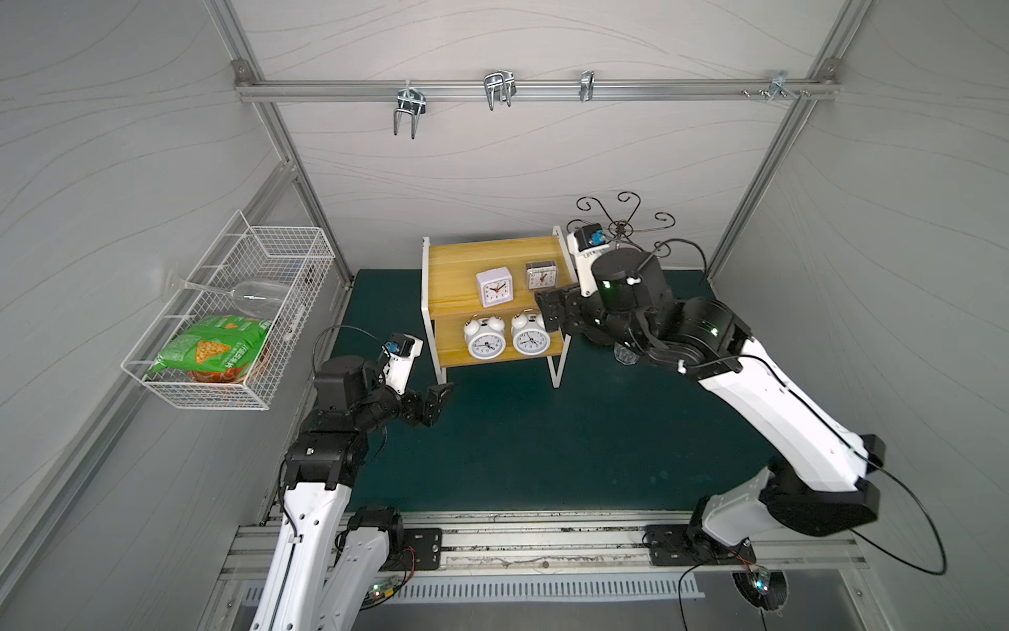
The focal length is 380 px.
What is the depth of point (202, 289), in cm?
64.5
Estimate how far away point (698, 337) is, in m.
0.395
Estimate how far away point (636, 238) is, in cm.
88.3
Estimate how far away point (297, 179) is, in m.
0.958
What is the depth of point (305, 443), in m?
0.485
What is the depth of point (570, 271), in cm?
74.8
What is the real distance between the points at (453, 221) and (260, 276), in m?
0.496
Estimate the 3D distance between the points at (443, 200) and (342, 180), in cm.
26.0
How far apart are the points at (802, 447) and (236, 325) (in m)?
0.768
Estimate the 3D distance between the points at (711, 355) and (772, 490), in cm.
23.5
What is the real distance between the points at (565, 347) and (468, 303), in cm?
24.9
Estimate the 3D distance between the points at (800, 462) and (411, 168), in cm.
97.0
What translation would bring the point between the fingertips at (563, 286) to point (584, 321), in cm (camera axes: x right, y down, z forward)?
2.0, 5.4, -8.4
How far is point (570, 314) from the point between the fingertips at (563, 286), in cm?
10.6
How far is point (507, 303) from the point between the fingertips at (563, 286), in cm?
12.3
